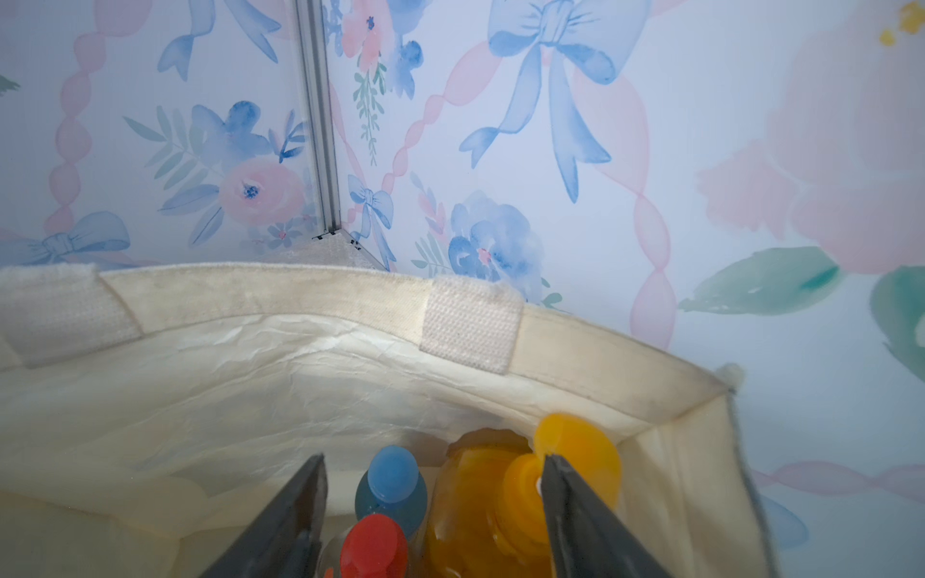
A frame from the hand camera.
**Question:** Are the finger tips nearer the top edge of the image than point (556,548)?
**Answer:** yes

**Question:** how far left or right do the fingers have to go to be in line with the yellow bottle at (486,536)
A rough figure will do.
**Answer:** right by 2 cm

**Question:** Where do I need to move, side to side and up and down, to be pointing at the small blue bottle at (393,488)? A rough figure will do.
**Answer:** left by 3 cm / down by 10 cm

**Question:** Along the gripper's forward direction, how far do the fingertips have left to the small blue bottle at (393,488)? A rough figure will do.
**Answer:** 6 cm

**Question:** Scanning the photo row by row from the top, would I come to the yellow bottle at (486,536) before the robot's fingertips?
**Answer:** no

